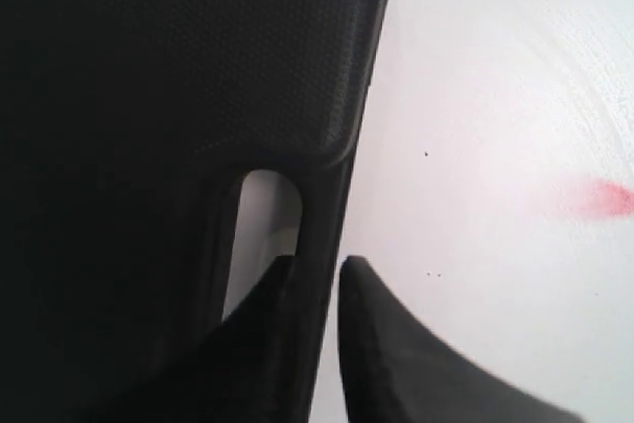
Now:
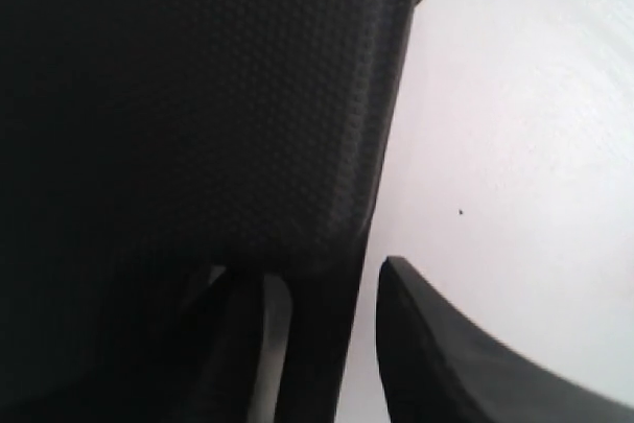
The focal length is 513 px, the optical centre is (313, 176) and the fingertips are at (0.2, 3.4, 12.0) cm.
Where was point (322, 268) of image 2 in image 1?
[323, 168]
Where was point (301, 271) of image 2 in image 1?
[309, 168]
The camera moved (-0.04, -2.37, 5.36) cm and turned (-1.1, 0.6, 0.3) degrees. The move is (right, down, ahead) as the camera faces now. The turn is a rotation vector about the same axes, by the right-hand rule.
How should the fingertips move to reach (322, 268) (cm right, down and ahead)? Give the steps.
Match in image 1: (323, 168)
Lens distortion: small
With the camera's turn undone = (323, 168) rotated by (1.1, -0.6, -0.3) degrees = (318, 158)
Parallax in y = 158 - 268 = -110 px
Pixels from centre = 158 - 176 = -18 px
Depth = (focal length * move down - pixels from centre * move ahead) / parallax = (513 * (-2.37) - (-18) * 5.36) / (-110) = (-1215.81 - (-96.48)) / (-110) = -1119.33 / (-110) = 10.2 cm
Right of the camera = (x - centre x) * depth / focal length = (322 - 313) * 10.2 / 513 = 0.2 cm
Down from the camera = (y - centre y) * depth / focal length = (268 - 176) * 10.2 / 513 = 1.8 cm
From the fingertips = (right, down, depth) - fingertips = (0.2, 1.8, 10.2) - (0.2, 3.4, 12.0) = (0.0, -1.6, -1.8) cm
Would closing now pinch that exact spot? no
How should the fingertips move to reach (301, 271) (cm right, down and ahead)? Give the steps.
Match in image 1: (309, 168)
Lens distortion: small
With the camera's turn undone = (309, 168) rotated by (1.1, -0.6, -0.3) degrees = (304, 158)
Parallax in y = 158 - 271 = -113 px
Pixels from centre = 158 - 176 = -18 px
Depth = (focal length * move down - pixels from centre * move ahead) / parallax = (513 * (-2.37) - (-18) * 5.36) / (-113) = (-1215.81 - (-96.48)) / (-113) = -1119.33 / (-113) = 9.9 cm
Right of the camera = (x - centre x) * depth / focal length = (301 - 313) * 9.9 / 513 = -0.2 cm
Down from the camera = (y - centre y) * depth / focal length = (271 - 176) * 9.9 / 513 = 1.8 cm
From the fingertips = (right, down, depth) - fingertips = (-0.2, 1.8, 9.9) - (0.2, 3.4, 12.0) = (-0.4, -1.6, -2.1) cm
Would closing now pinch that exact spot? no
